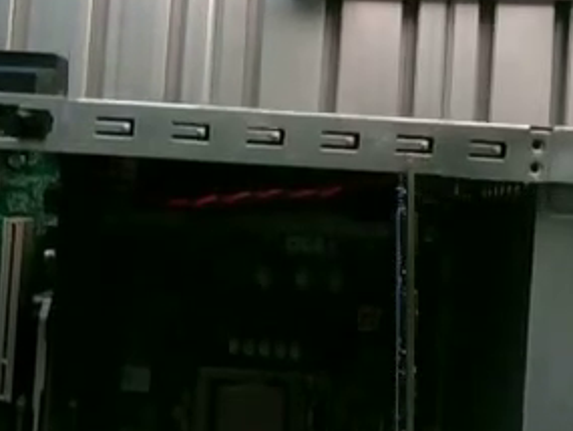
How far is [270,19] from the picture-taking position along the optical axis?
40.7cm

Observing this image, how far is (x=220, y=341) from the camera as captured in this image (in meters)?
0.393

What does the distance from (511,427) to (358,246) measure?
14.6 centimetres

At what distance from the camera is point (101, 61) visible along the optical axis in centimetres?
41.0

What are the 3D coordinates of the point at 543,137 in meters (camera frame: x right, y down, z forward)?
(0.078, -0.023, 0.234)

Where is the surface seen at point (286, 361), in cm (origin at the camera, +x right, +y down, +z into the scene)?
(0.1, 7.1, 39.0)

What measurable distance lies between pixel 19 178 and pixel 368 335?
7.35 inches

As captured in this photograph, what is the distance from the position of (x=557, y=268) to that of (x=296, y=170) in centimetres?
8.9

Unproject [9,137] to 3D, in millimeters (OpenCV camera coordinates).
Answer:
(-81, -23, 241)

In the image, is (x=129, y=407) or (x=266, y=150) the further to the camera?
(x=129, y=407)

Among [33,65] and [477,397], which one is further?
[477,397]

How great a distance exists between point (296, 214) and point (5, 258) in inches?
5.48

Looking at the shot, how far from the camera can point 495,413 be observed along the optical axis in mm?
288

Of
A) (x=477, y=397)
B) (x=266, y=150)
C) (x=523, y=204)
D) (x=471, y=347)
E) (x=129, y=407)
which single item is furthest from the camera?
(x=129, y=407)

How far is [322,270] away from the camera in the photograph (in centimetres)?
39.2

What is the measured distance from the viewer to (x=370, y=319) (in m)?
0.387

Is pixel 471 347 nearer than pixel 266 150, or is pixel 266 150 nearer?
pixel 266 150

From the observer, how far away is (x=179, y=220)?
0.396 meters

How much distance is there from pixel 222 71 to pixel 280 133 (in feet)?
0.590

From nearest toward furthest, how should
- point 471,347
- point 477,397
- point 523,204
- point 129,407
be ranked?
1. point 523,204
2. point 477,397
3. point 471,347
4. point 129,407

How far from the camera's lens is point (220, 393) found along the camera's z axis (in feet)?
1.278

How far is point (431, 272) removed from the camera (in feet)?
1.288

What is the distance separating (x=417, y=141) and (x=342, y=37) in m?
0.184
